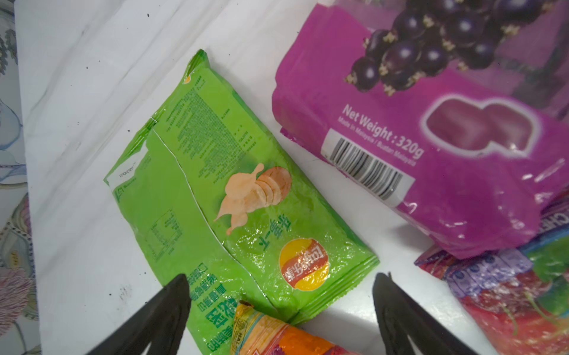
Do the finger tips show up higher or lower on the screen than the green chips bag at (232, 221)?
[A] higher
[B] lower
[B]
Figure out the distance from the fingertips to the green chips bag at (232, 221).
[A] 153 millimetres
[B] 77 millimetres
[B]
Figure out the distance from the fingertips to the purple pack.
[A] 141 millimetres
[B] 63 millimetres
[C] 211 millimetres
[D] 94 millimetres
[D]
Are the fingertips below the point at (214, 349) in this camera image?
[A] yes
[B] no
[B]
